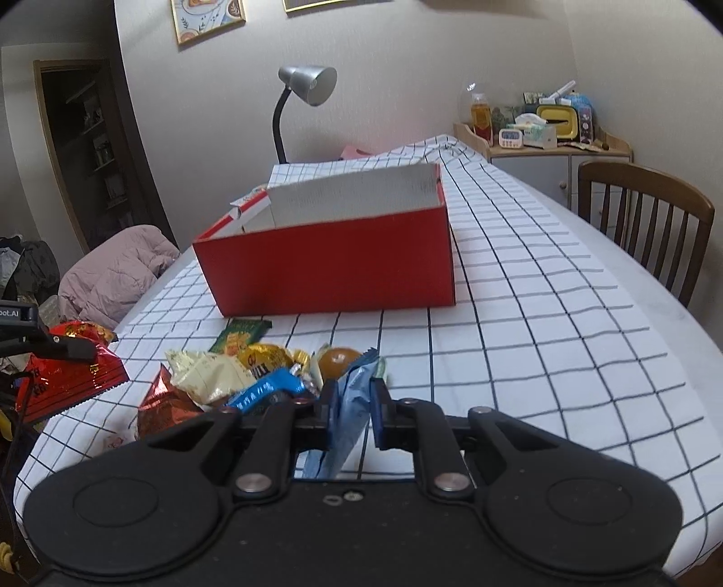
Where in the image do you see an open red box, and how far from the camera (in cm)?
(330, 267), 32.3 cm

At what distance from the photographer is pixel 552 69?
0.898m

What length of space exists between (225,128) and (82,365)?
1.200 metres

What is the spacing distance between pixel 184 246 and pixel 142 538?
1.549 m

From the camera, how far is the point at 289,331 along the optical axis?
0.348 meters

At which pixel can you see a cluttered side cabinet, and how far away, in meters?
[531, 173], 0.858 meters

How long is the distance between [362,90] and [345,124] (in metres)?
0.143

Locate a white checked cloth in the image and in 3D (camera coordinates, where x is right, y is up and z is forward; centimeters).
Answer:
[542, 316], at (17.7, -0.8, 28.5)

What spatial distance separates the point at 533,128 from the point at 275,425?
1114 mm

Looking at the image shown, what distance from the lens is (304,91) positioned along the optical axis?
2.659 feet

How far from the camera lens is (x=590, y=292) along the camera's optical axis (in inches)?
11.60

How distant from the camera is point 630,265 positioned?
12.48 inches

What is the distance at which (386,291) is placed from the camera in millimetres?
330

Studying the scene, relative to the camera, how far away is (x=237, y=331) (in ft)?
1.146

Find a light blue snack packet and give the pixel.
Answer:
[348,420]

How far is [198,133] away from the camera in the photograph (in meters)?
1.089

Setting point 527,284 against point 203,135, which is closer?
point 527,284

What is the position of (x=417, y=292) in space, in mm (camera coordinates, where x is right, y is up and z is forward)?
(59, 15, 325)

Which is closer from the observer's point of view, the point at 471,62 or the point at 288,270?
the point at 288,270

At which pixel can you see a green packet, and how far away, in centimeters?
[240,337], 33.7 centimeters

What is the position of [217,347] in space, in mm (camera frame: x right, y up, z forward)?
(-146, -42, 330)

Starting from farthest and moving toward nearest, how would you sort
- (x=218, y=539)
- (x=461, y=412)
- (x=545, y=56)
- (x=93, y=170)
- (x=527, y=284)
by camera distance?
(x=93, y=170)
(x=545, y=56)
(x=527, y=284)
(x=461, y=412)
(x=218, y=539)

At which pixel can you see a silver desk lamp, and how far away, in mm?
(307, 86), 793 mm
